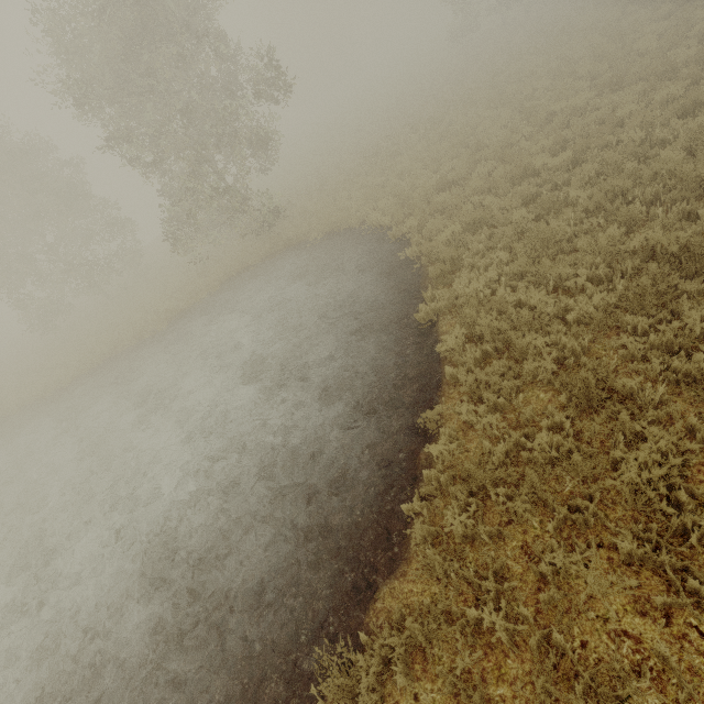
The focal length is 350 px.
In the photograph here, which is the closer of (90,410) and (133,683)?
(133,683)

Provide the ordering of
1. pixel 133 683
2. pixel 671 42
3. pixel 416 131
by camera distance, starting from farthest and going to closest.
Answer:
pixel 416 131 → pixel 671 42 → pixel 133 683

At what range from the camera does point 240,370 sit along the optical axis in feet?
34.8

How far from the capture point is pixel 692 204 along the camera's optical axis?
6.51 m

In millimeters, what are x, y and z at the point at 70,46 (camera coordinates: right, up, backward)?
(-10935, 11876, -13695)

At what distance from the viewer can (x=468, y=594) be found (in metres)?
4.14

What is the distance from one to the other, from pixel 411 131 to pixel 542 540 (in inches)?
788

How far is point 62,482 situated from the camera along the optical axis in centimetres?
1079

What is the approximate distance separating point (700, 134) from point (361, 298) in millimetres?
8139

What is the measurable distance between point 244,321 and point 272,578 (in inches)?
363

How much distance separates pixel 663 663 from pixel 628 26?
23779mm

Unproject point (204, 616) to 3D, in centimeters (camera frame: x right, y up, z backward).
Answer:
(-232, -415, -553)

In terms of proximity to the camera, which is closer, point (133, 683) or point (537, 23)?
point (133, 683)

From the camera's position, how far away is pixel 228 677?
4734mm

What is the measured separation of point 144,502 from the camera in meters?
8.30

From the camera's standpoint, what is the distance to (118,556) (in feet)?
24.4

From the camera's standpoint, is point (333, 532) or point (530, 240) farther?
point (530, 240)

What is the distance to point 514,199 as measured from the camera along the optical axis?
9.17 meters

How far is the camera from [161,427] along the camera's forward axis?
34.1 ft

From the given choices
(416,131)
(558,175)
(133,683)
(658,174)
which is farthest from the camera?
(416,131)

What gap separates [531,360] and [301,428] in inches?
183

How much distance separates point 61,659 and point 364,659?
19.8 ft
